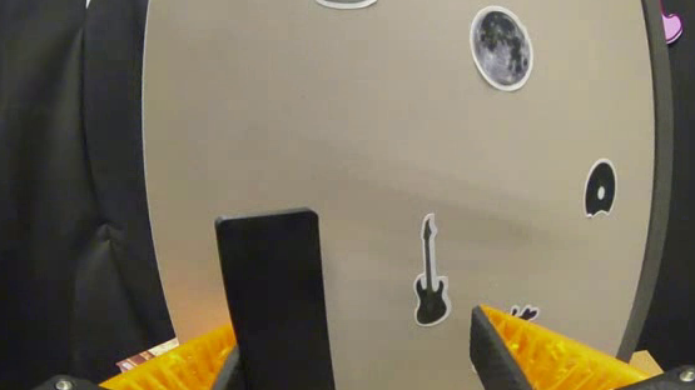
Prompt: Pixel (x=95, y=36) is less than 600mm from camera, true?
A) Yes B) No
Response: B

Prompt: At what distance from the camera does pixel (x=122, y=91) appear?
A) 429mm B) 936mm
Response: B

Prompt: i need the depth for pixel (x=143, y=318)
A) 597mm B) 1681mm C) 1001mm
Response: C

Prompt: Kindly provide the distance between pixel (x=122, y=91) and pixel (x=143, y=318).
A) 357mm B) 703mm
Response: B

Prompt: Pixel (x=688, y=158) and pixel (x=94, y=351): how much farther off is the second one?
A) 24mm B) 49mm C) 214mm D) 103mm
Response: C

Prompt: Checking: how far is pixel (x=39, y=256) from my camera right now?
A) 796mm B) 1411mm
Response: A

